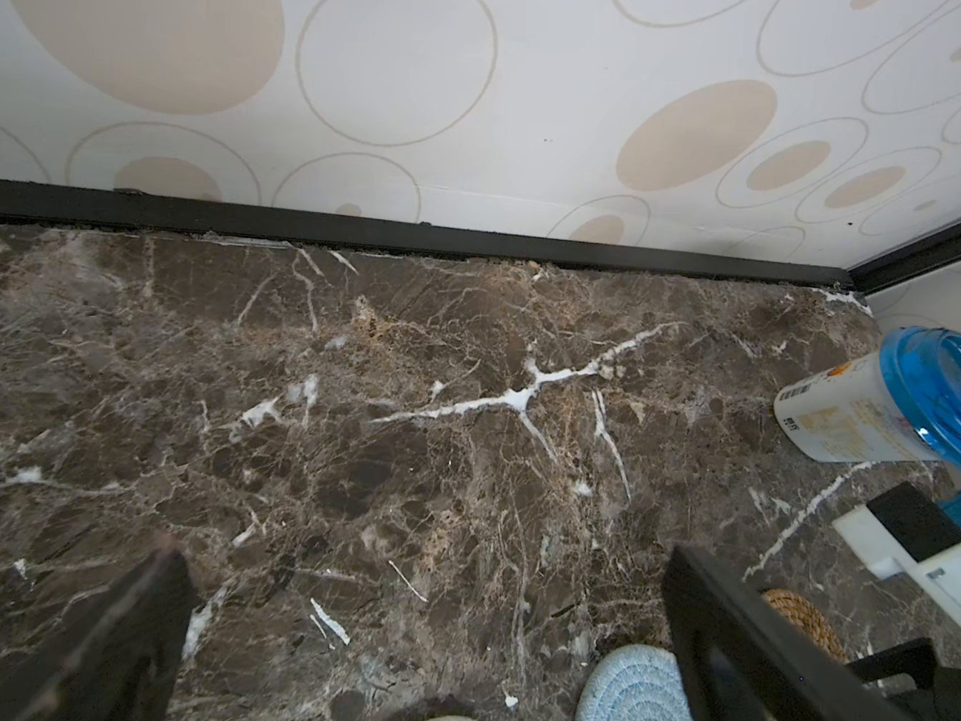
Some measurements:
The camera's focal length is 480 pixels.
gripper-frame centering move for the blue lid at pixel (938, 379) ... right by 13.3 inches; down by 3.9 inches
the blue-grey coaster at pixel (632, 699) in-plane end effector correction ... right by 4.4 inches; down by 8.5 inches
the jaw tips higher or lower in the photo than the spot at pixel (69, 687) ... higher
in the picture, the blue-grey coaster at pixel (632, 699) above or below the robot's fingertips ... below
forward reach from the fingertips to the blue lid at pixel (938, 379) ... 7.9 inches
